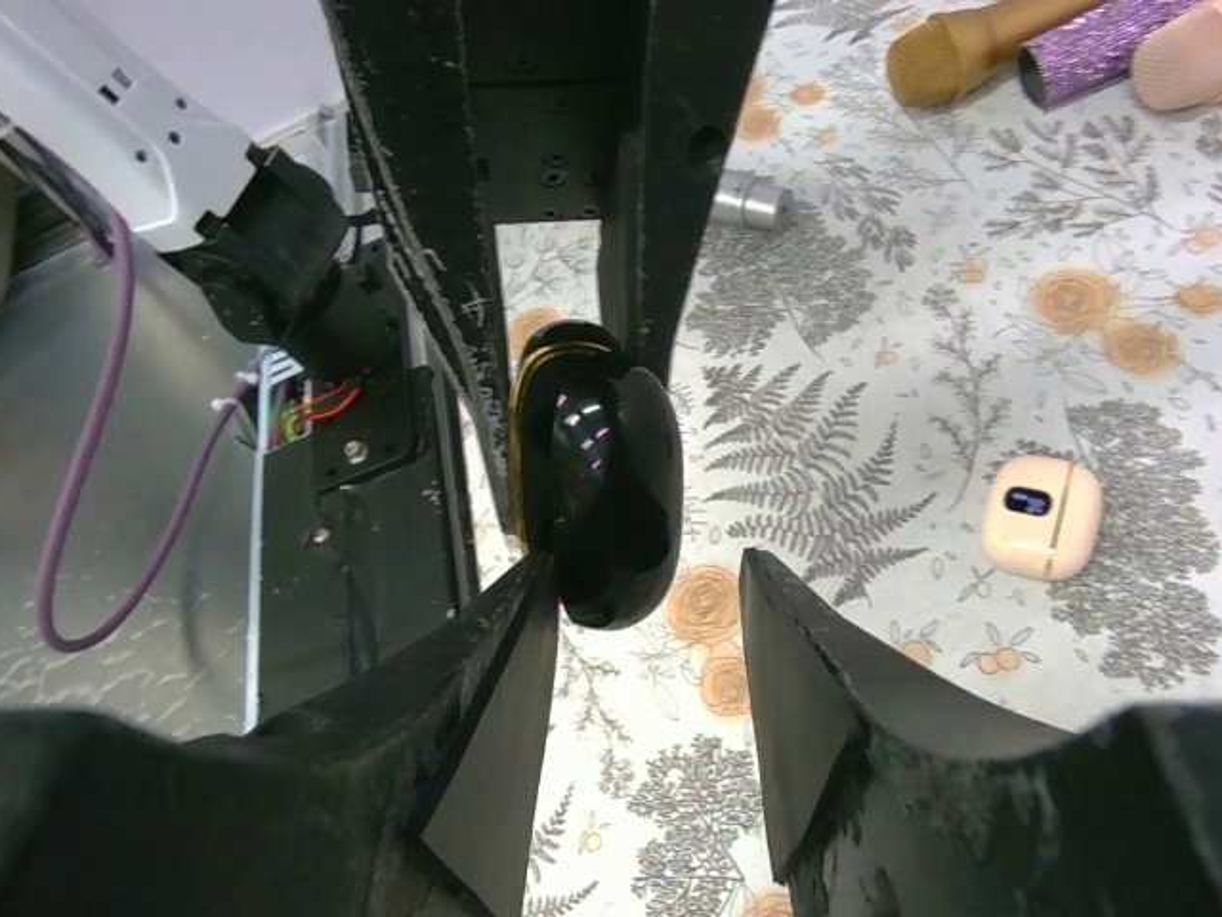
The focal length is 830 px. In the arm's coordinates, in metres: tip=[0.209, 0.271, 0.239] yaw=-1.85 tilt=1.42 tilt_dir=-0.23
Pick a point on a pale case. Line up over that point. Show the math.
Pale case: at (1043, 518)
Spot straight below the gripper: (648, 569)
Gap right in the image ≈ 0.102 m
Gap up in the image ≈ 0.095 m
Image right, in the arm's axes = (cos(yaw), sin(yaw)) = (cos(-1.85), sin(-1.85)) = (-0.276, -0.961)
Image up, in the arm's axes = (-sin(yaw), cos(yaw)) = (0.961, -0.276)
Move = gap right × image right + gap up × image up = 0.102 × (-0.276, -0.961) + 0.095 × (0.961, -0.276) = (0.063, -0.124) m
Target = tip + move = (0.209, 0.271) + (0.063, -0.124) = (0.272, 0.147) m
Distance to move = √(0.063² + (-0.124)²) = 0.139 m
Lined up before the move (within 0.02 m)? 0.139 ≥ 0.02, so no
